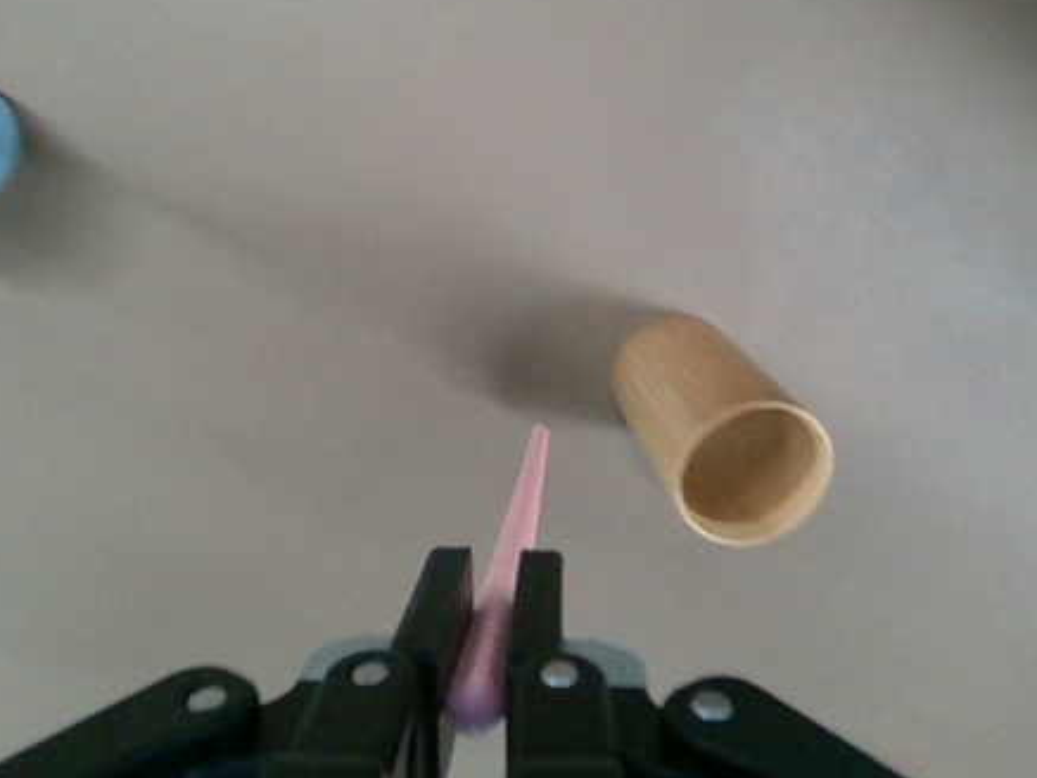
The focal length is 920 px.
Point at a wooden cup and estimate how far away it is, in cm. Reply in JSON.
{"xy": [743, 458], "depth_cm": 51.4}
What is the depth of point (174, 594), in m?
0.545
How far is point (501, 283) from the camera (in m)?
0.530
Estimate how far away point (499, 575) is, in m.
0.168
